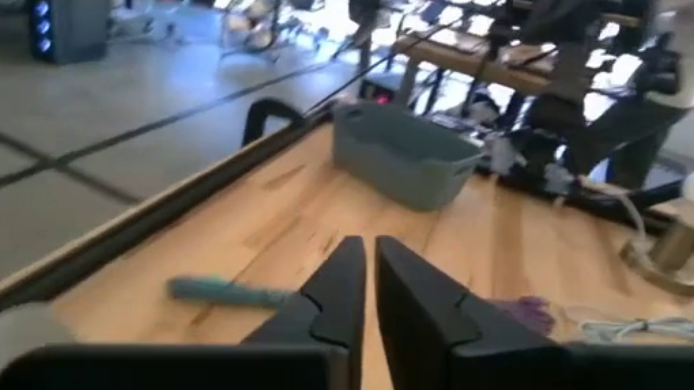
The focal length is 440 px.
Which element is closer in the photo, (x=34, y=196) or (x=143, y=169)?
(x=34, y=196)

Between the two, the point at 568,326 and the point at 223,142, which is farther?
the point at 223,142

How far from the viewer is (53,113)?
2.336 m

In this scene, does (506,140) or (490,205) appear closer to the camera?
(490,205)

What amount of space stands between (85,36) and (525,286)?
3.494m

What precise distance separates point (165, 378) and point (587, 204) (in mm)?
792

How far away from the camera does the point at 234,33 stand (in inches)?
164.16

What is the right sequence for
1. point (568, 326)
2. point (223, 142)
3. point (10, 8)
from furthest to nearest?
point (10, 8), point (223, 142), point (568, 326)

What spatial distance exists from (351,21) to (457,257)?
3.692 m

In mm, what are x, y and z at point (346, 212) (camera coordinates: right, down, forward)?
(-1, 21, 542)

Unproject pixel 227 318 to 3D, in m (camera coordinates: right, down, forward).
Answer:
(-0.096, 0.100, 0.355)

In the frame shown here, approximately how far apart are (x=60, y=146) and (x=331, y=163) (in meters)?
1.973

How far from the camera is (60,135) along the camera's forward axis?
215.5 centimetres

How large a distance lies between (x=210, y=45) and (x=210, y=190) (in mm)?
4182

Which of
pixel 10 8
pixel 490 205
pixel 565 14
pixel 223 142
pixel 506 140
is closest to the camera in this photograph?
pixel 565 14

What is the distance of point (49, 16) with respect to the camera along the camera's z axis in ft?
9.148

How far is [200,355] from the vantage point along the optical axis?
3.5cm

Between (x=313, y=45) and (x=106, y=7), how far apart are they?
2061 mm

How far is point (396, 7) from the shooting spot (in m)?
3.718

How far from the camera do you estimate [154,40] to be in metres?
3.921

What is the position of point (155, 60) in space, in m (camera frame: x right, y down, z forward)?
(-1.569, -1.106, 3.518)

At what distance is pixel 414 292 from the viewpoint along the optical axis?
75 mm

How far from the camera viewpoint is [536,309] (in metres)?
0.452
